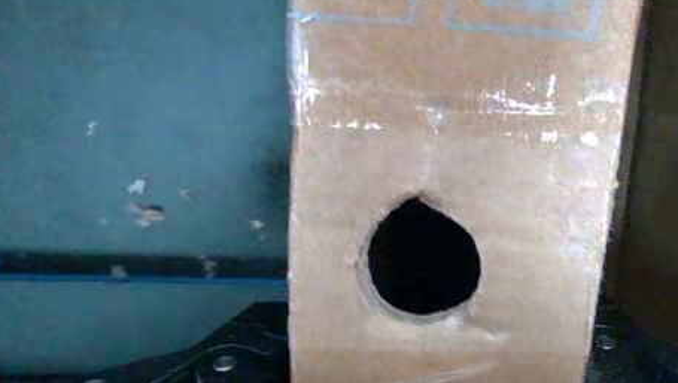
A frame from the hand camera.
I need to know if the spot at pixel (191,172) is closer than 20 in to the camera.
yep

Which one is more in the foreground, the spot at pixel (380,343) or the spot at pixel (143,242)?
Should be the spot at pixel (380,343).

How far does the camera sit from the spot at pixel (605,163)? A rough figure will do.
About 4 in.

